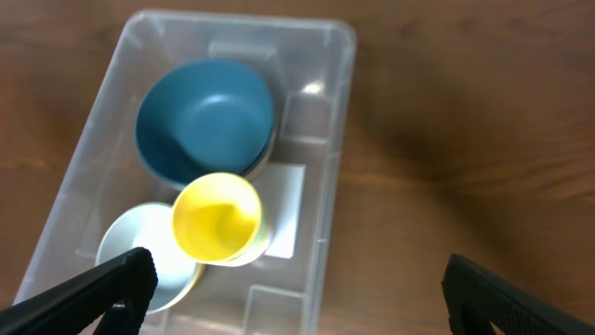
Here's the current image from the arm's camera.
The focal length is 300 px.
Q: How far forward of the tool tip is the blue bowl at [205, 119], along the tool axis? (Unit: metres)
A: 0.328 m
Q: How far left or right should I steer the arm to line up with the yellow bowl at [218, 206]? (Unit: metres)
A: left 0.073 m
Q: Along the approach axis only, how far from the fingertips to the yellow bowl at [218, 206]? (Unit: metres)
A: 0.168 m
Q: Where is the blue bowl at [205, 119] left-right relative to the gripper fingers, and how far? (Unit: metres)
A: left 0.123 m
